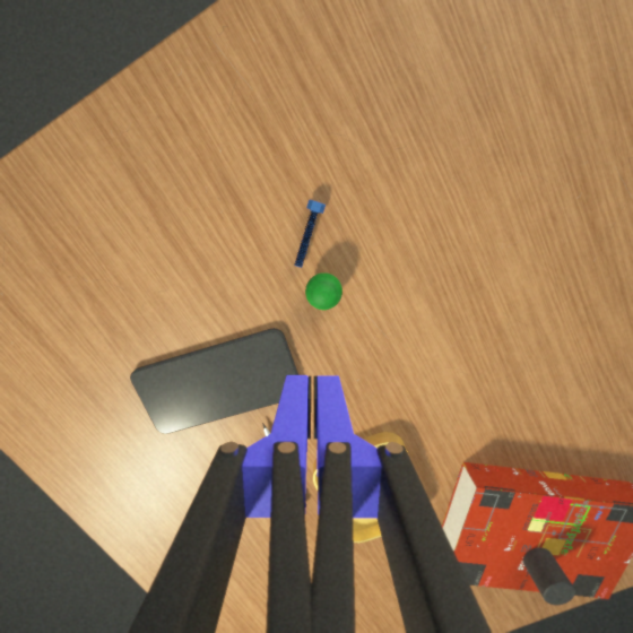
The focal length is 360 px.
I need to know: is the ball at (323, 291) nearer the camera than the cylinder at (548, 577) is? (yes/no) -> yes
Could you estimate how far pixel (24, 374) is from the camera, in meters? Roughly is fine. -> 0.34 m
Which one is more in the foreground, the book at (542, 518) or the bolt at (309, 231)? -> the bolt
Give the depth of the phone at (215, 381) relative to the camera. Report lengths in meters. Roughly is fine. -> 0.34 m
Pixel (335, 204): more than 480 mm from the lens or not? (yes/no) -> no
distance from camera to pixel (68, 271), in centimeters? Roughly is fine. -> 31 cm
